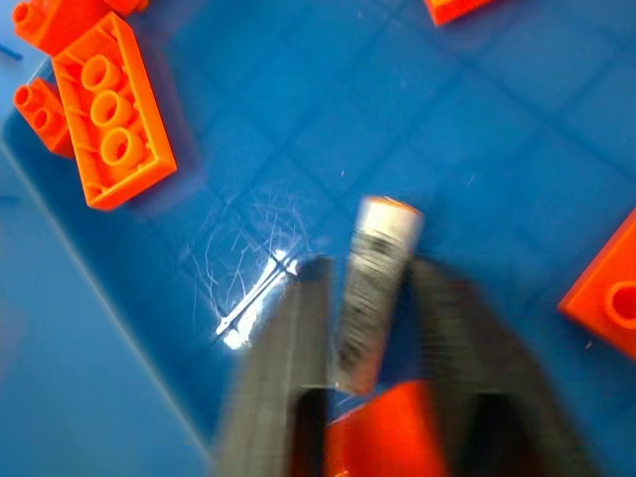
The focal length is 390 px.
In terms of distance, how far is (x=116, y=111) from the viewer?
13.7cm

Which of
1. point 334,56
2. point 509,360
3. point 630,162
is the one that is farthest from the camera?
point 334,56

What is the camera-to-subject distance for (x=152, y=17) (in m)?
0.156

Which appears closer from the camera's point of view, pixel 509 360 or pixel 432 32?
pixel 509 360

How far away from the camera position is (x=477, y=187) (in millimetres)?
108

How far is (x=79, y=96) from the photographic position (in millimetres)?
147

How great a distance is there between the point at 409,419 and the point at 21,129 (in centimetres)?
18.4

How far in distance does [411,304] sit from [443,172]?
0.040m

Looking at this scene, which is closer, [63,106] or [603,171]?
[603,171]

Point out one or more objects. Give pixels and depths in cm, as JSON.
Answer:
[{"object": "orange brick", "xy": [110, 110], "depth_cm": 14.4}]

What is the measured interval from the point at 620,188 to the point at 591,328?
3.7cm

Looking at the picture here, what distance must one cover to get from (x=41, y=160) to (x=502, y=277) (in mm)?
174

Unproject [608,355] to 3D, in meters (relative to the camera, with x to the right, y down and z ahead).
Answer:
(0.070, 0.028, 0.091)

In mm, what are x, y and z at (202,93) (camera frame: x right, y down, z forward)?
(-41, -53, 143)

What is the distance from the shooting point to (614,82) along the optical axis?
0.332ft

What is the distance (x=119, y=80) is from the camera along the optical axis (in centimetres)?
14.4

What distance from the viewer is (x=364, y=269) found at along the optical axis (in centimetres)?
9.8

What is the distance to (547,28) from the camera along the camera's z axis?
108 mm
